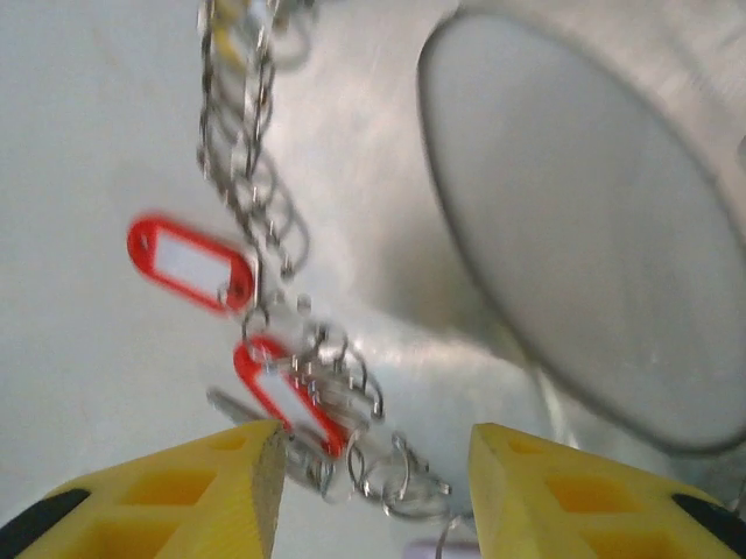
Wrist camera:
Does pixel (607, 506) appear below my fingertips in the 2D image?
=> yes
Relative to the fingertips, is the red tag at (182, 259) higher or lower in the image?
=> higher
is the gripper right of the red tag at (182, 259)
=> yes
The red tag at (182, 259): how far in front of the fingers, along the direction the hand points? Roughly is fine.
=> 7 cm
